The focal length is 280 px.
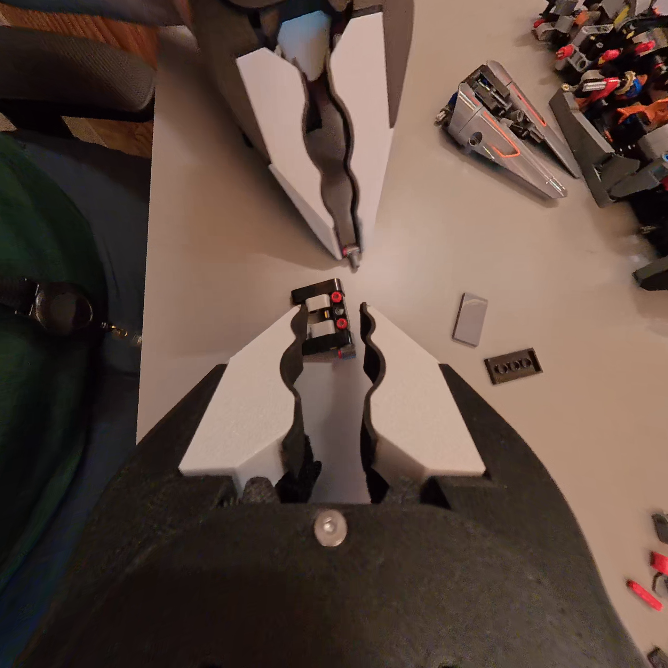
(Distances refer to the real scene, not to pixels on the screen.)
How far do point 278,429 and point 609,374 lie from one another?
8.40 inches

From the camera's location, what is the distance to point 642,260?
197 millimetres

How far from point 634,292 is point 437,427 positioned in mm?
220

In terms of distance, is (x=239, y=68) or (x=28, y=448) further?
(x=28, y=448)

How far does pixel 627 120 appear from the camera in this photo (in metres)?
0.199

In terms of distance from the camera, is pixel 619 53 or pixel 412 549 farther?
pixel 619 53

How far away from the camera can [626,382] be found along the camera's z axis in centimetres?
17.4

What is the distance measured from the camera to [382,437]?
2.75 inches

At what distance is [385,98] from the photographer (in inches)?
5.21

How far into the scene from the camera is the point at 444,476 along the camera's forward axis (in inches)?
2.45

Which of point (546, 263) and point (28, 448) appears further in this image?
point (546, 263)

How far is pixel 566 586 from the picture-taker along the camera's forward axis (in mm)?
46

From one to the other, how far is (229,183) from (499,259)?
0.626 ft

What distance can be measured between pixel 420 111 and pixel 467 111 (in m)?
0.038

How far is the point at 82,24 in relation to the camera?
16.20 inches

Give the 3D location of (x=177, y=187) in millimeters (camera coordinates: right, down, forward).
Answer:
(-105, -98, 188)

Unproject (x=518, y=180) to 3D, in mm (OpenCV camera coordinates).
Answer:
(137, -113, 207)

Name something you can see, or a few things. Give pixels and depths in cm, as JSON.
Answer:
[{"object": "connector", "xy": [352, 258], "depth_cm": 17.9}, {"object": "big model", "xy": [614, 90], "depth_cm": 20.9}]
